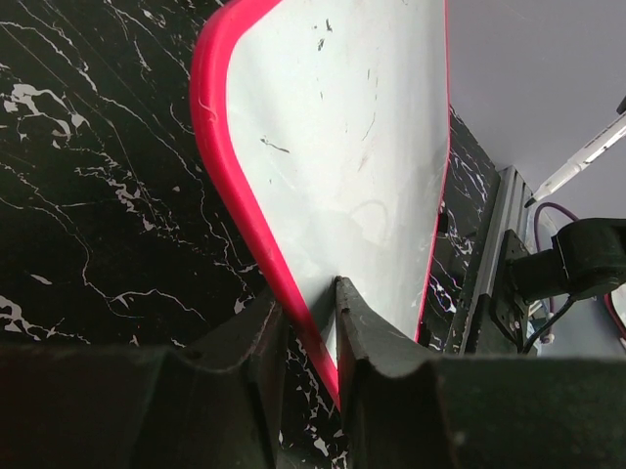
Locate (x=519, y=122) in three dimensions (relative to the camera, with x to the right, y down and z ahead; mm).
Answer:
(378, -213, 696)

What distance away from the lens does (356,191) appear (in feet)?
0.561

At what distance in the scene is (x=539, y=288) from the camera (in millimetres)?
507

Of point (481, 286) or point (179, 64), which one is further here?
point (481, 286)

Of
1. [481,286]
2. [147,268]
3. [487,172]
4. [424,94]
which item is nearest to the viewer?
[147,268]

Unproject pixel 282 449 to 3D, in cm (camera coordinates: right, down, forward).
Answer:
(-2.1, 13.9, 24.8)

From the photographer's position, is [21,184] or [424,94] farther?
[424,94]

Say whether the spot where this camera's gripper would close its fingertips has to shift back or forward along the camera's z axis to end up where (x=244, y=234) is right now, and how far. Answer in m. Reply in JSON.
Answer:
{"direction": "back", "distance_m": 0.054}

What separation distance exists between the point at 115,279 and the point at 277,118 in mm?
172

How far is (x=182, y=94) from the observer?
0.307 metres

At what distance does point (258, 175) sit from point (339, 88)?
0.068 metres

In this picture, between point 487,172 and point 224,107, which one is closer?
point 224,107

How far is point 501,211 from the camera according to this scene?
635mm

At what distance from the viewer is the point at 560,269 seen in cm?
48.3

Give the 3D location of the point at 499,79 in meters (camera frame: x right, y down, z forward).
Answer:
(0.327, -0.280, 0.667)

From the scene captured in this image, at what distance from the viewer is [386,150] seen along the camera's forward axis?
0.700 ft

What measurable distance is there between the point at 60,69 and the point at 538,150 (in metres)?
0.751

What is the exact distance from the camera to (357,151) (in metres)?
0.167

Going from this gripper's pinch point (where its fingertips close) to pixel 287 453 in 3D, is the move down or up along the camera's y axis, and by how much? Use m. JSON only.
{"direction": "down", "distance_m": 0.123}

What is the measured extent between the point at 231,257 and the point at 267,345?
0.201 metres

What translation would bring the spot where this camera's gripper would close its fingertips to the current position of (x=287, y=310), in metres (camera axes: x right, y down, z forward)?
(-0.006, 0.003, -0.033)

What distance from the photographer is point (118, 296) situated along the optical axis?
0.727 feet

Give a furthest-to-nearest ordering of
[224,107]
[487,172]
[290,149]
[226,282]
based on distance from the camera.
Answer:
[487,172]
[226,282]
[290,149]
[224,107]

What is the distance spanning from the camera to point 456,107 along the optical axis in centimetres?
68.4

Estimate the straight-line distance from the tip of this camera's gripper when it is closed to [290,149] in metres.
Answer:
0.060

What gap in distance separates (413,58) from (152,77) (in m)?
0.197

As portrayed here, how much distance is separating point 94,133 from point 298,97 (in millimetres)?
197
